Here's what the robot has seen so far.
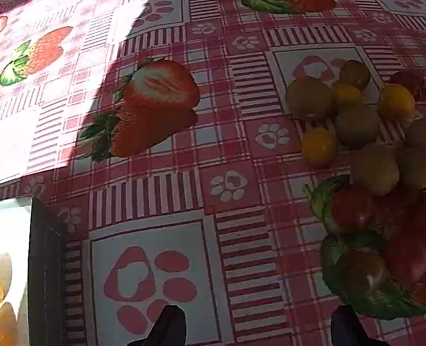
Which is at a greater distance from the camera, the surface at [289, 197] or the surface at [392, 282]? surface at [289, 197]
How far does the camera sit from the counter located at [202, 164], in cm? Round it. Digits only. 18
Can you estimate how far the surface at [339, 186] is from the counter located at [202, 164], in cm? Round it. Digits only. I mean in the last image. 7
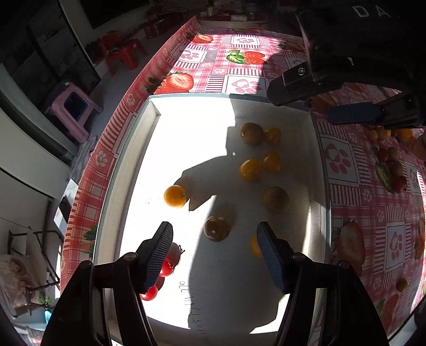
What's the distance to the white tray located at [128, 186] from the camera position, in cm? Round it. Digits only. 17
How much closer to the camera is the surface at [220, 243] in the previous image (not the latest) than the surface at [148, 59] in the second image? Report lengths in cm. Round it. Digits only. 125
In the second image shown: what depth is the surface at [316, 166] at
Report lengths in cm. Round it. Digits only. 15
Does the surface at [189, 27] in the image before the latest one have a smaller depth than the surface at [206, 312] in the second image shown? No.
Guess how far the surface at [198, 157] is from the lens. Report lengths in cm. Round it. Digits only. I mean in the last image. 18
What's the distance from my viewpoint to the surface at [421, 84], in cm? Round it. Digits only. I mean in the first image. 17
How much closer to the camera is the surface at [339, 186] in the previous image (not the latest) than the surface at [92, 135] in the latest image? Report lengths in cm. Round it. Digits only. 84
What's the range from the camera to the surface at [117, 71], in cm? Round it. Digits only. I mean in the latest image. 138
